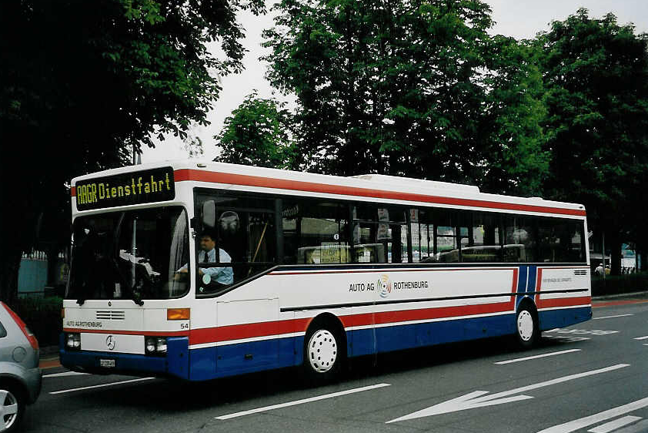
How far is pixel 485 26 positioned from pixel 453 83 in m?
2.83

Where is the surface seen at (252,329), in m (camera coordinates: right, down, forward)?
(-0.90, 1.40, 9.36)

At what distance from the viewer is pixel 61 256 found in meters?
20.5

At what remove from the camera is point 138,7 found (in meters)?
13.6

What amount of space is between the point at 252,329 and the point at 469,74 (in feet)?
50.5

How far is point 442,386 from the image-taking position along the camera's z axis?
10.2 meters

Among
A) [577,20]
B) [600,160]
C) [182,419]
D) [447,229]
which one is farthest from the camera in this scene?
[600,160]

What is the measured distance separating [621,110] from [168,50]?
51.9 ft

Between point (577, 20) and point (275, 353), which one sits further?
point (577, 20)

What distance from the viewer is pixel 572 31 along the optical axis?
23.1 meters

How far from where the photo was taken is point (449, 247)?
42.2 feet

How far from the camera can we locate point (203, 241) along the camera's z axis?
8833 millimetres

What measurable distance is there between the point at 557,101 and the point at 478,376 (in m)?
18.1

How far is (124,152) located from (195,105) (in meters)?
2.70

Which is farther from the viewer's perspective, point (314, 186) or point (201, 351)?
point (314, 186)

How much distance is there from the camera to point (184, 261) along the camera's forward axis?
8.66m

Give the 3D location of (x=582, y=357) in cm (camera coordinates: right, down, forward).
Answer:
(452, 245, 1312)

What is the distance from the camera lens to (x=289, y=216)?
10165 millimetres

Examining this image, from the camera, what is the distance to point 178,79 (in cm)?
1505

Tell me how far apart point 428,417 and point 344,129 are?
1717 centimetres

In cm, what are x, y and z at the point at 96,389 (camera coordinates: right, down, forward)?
(-312, 237, 1032)

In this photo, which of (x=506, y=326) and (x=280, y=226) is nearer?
(x=280, y=226)

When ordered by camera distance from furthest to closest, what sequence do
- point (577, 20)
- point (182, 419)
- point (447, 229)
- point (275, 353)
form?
1. point (577, 20)
2. point (447, 229)
3. point (275, 353)
4. point (182, 419)
